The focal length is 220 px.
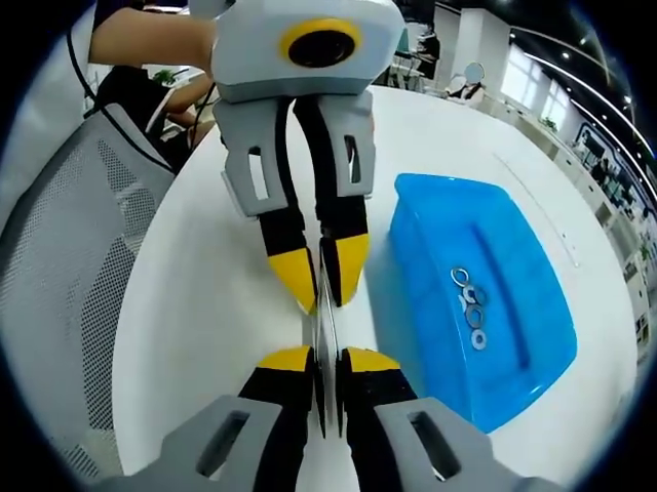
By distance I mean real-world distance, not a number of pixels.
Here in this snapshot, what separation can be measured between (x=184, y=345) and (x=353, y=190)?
0.492 ft

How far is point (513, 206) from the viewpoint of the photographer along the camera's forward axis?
0.464ft

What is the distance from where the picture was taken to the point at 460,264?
16.2 centimetres

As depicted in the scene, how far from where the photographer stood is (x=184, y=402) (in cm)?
9.2

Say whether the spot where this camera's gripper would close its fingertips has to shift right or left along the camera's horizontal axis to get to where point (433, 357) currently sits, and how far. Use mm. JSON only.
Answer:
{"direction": "right", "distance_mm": 58}

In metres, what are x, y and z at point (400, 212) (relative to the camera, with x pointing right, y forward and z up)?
(0.050, 0.147, 0.027)

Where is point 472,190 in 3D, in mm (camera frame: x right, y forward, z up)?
(125, 156, 54)

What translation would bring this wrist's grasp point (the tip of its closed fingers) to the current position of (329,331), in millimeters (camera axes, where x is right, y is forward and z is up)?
(-5, 2, 12)

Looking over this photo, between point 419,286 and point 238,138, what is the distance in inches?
5.23

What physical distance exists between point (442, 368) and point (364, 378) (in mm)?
57

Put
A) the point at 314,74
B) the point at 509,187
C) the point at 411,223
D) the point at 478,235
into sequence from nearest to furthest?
the point at 314,74 → the point at 411,223 → the point at 478,235 → the point at 509,187

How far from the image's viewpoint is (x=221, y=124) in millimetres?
81

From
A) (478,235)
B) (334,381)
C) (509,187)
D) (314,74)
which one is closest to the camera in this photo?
(314,74)

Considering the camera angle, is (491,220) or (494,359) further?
(491,220)

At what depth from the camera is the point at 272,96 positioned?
0.267ft

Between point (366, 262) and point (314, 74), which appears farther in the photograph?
point (366, 262)

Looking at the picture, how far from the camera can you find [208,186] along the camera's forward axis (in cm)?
21.2

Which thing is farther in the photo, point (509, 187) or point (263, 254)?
point (509, 187)

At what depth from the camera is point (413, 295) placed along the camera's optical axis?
139 millimetres

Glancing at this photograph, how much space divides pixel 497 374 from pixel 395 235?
0.462ft

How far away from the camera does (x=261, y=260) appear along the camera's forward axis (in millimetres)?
159

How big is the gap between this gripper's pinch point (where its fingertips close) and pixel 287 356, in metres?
0.044

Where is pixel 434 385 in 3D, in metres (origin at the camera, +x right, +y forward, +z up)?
(0.064, 0.103, -0.083)

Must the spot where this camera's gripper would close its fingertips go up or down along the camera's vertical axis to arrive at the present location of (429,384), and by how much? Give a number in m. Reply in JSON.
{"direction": "down", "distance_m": 0.023}

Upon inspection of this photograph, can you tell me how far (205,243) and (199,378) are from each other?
111 millimetres

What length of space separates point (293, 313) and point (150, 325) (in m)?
0.118

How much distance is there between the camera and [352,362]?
0.292ft
